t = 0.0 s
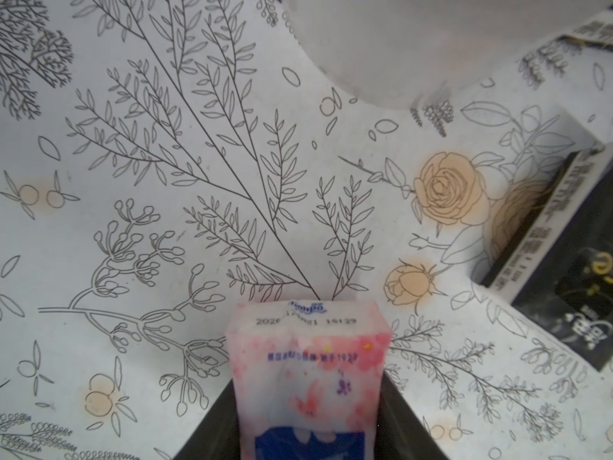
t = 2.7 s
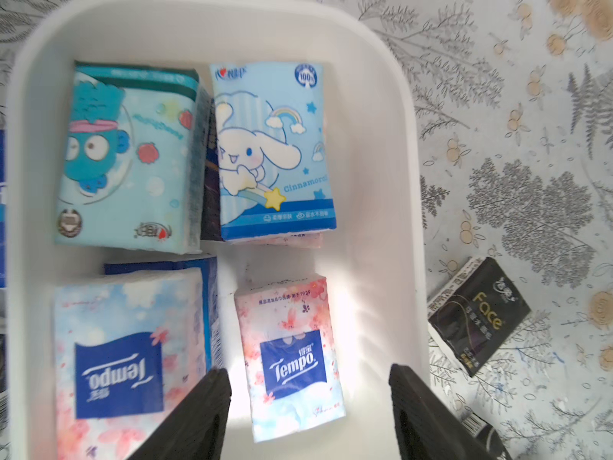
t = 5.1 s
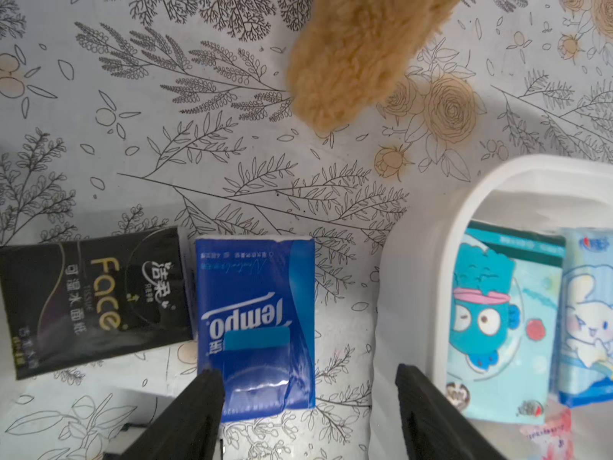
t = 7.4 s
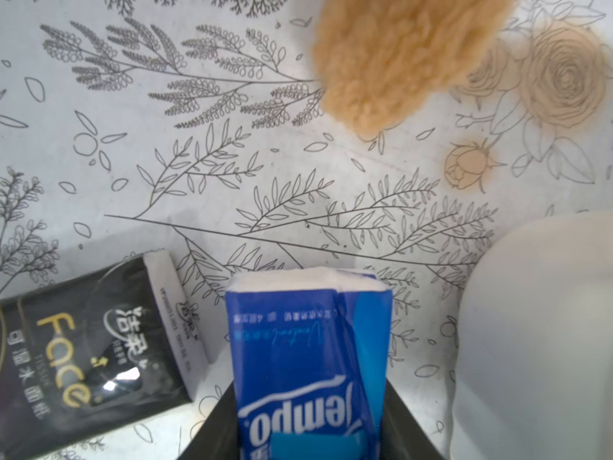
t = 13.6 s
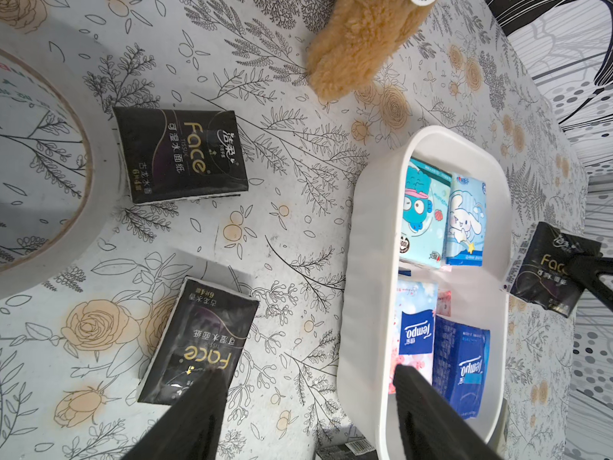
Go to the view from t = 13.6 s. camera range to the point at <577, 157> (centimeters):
58.4
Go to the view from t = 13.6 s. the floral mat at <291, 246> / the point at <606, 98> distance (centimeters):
64.4
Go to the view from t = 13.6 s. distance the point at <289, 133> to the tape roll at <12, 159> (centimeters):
15.8
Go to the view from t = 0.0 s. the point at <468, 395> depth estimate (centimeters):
11.7
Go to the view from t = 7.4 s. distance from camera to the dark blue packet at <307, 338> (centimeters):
6.4
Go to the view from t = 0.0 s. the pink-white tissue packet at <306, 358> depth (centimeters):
7.0
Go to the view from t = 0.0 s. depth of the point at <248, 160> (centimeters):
9.9
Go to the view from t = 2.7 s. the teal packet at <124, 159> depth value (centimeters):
10.2
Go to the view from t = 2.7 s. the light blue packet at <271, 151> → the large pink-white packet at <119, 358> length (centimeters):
9.8
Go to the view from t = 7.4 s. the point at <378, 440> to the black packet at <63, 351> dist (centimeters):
9.0
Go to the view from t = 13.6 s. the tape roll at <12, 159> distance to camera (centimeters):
12.7
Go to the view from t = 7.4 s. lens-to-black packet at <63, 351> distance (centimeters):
7.5
